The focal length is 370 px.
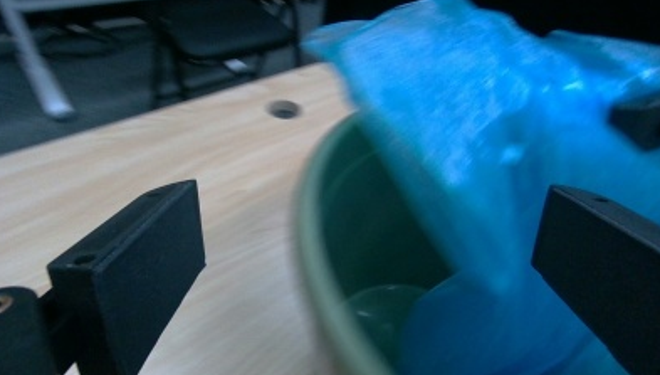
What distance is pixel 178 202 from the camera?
3.27 inches

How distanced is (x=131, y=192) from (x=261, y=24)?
916 mm

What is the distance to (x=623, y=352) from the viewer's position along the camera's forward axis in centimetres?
7.0

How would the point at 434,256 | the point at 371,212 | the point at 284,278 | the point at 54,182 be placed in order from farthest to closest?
1. the point at 54,182
2. the point at 284,278
3. the point at 434,256
4. the point at 371,212

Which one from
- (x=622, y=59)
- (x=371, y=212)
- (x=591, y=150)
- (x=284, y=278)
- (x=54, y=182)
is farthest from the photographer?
(x=54, y=182)

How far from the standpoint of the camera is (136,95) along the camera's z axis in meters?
1.528

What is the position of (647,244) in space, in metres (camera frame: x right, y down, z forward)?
(0.057, 0.010, 0.064)

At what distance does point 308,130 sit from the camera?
0.514 m

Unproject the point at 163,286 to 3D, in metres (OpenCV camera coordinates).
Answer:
(-0.035, 0.021, 0.077)

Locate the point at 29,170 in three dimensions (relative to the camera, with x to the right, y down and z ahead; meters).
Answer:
(-0.326, -0.018, 0.395)

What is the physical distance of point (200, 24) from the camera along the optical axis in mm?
1080

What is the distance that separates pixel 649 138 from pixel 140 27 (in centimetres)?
228.3

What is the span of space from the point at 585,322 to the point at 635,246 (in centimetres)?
2.3

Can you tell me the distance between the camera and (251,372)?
0.285 m

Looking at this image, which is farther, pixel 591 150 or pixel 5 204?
pixel 5 204

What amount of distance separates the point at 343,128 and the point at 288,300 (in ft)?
0.654

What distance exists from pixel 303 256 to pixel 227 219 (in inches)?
10.66

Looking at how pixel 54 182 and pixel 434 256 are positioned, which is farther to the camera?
pixel 54 182

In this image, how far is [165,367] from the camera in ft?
0.915

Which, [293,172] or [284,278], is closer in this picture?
[284,278]

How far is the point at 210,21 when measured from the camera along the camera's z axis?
1109mm

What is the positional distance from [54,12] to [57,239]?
1.864 metres

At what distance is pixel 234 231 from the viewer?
1.234 feet
